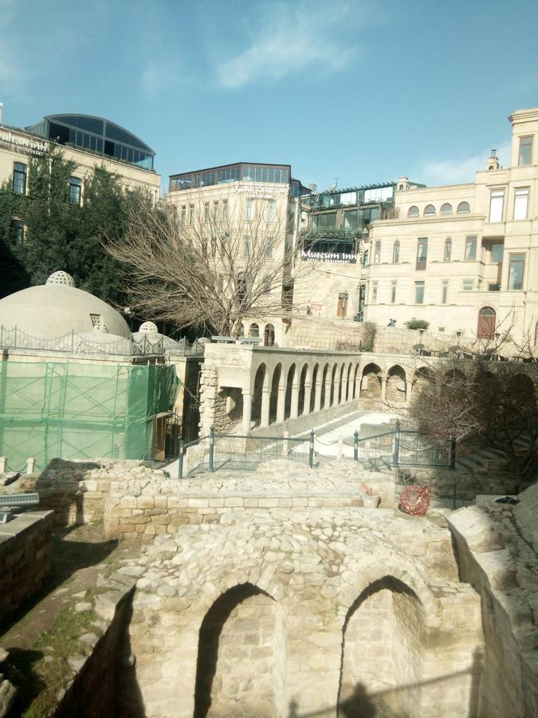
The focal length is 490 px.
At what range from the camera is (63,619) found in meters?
6.60

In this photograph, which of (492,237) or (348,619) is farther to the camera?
(492,237)

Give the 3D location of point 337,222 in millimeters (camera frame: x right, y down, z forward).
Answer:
(6388, -12740, 46000)

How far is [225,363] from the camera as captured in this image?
17.0m

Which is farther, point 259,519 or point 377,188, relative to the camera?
point 377,188

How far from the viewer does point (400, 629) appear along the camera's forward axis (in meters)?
8.91

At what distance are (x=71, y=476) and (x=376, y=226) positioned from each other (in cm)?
3004

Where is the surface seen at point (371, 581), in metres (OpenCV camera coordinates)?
(1.64, 3.55, 7.89)

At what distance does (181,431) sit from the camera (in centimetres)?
1861

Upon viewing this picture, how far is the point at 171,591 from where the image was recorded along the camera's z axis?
7.39 metres

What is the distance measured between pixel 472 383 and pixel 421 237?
72.7ft

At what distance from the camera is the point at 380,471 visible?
43.5 ft

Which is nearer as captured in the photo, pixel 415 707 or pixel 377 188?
pixel 415 707

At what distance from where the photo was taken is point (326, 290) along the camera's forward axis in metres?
41.1

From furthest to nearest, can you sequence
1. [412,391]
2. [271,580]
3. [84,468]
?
[412,391] > [84,468] > [271,580]

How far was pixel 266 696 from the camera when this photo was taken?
8.70 meters

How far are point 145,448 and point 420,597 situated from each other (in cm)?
958

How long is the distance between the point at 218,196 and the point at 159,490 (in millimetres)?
30580

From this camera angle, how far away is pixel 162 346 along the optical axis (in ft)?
65.8

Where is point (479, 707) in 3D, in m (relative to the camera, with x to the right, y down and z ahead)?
(3.53, 5.84, 8.29)

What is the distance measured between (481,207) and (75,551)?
103ft

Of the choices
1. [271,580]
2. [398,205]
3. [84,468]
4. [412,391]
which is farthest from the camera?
[398,205]

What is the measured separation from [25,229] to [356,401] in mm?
23096
